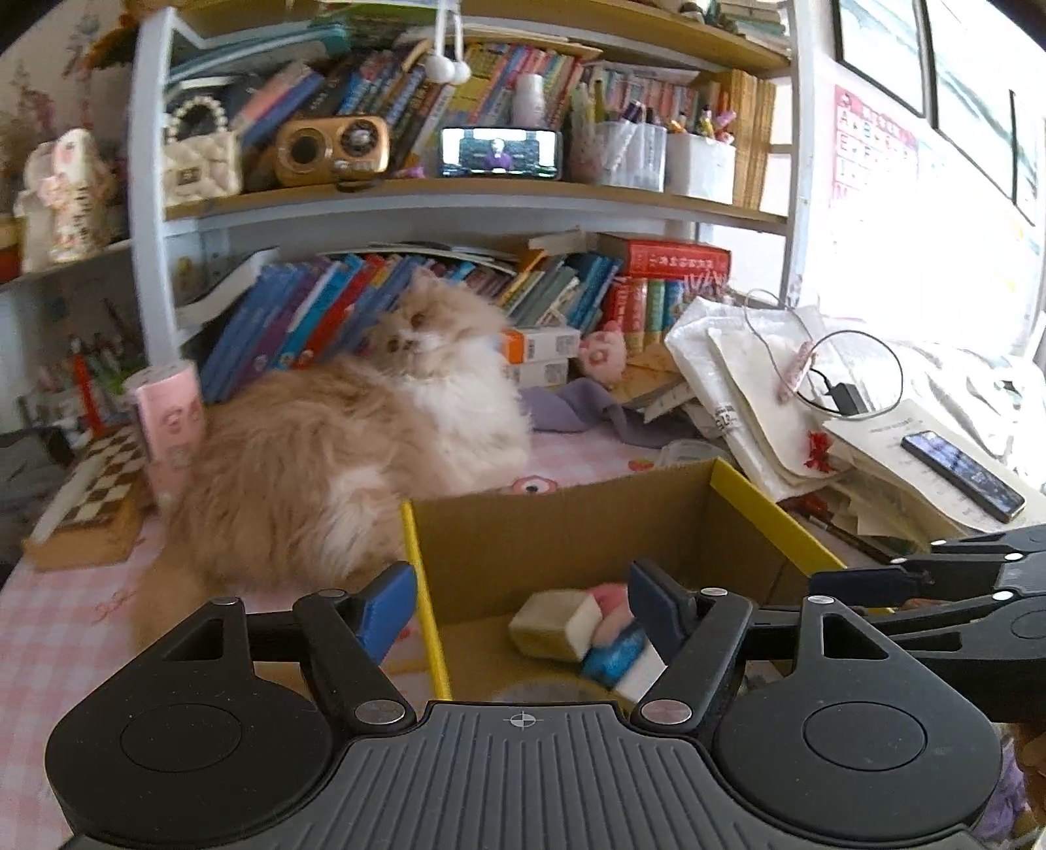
Q: Does hugging the left side of the frame give more or less clearance from the fluffy orange cat than hugging the right side?
A: Less
Q: Assuming the pink felt toy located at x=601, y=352 and the fluffy orange cat were identical in real size, which would cover fewer pixels, the pink felt toy or the fluffy orange cat?
A: The pink felt toy
Q: If the left half of the photo were blacked out, could you still see the fluffy orange cat?
A: No
Q: Someone ordered these by distance from the lens, farthest first: the fluffy orange cat, then the pink felt toy. Is that correct or wrong?
A: Wrong
